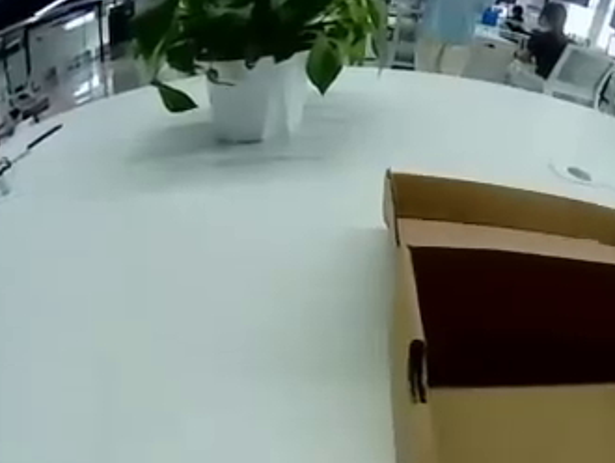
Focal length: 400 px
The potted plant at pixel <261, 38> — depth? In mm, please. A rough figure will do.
430 millimeters
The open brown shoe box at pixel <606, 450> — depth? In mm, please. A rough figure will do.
156 millimeters
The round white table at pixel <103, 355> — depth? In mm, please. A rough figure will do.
270 millimeters
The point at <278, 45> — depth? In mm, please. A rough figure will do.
451 millimeters
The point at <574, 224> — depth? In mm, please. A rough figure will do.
310 millimeters
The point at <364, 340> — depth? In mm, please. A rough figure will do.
257 millimeters
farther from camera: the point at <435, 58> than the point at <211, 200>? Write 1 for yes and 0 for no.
1
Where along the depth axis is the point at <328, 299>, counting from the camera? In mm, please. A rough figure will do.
292 millimeters
